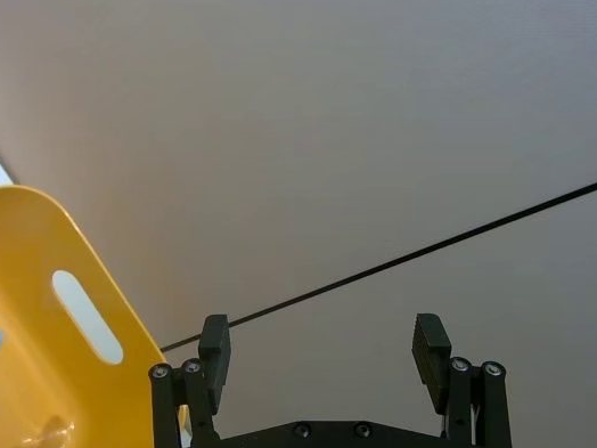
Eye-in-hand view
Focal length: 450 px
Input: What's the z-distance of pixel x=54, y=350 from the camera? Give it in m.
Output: 0.350 m
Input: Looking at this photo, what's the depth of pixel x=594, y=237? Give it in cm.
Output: 23.3 cm
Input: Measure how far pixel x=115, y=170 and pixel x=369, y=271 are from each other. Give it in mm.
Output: 211 mm
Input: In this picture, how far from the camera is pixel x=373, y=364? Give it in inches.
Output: 12.6 in
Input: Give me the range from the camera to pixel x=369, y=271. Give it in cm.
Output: 29.4 cm
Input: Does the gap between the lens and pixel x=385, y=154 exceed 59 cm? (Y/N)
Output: N
